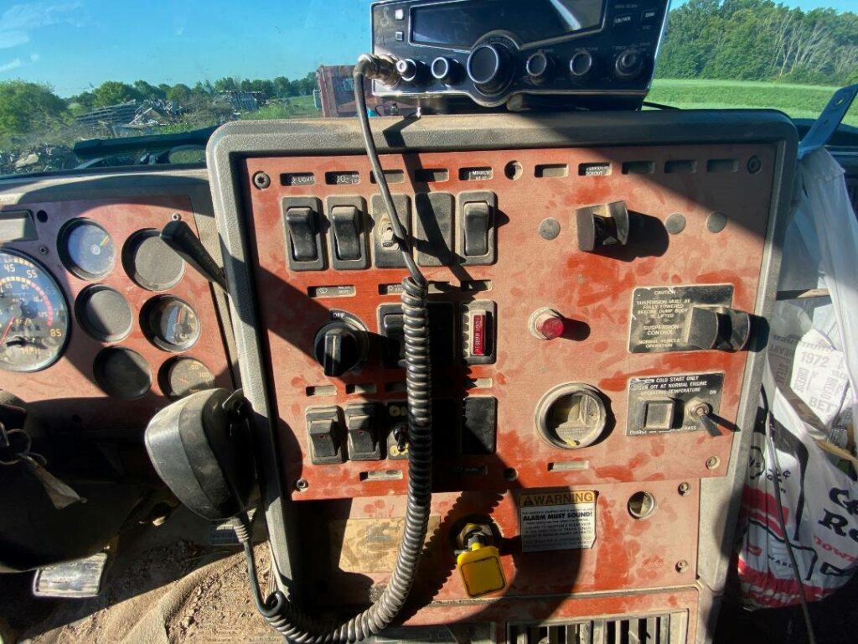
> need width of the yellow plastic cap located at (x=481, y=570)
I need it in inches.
1.7
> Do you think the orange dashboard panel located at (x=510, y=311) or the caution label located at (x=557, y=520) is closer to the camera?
orange dashboard panel
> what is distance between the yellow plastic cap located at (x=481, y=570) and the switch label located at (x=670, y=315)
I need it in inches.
10.4
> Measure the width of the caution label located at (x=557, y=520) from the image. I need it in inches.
2.8
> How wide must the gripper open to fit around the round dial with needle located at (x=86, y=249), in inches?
2.5
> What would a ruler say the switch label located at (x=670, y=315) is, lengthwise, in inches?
3.6
